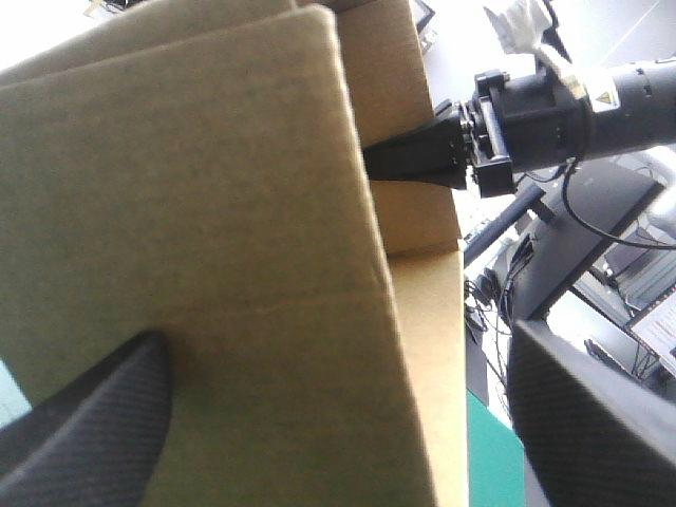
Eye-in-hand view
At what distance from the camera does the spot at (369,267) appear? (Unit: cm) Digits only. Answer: 10.1
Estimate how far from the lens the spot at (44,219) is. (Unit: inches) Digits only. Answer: 4.4
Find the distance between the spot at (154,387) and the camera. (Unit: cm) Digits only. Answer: 10.8
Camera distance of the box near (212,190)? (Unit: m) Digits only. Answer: 0.103
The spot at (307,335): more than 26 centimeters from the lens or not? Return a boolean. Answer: False
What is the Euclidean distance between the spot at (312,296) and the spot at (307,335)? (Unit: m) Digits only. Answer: 0.009
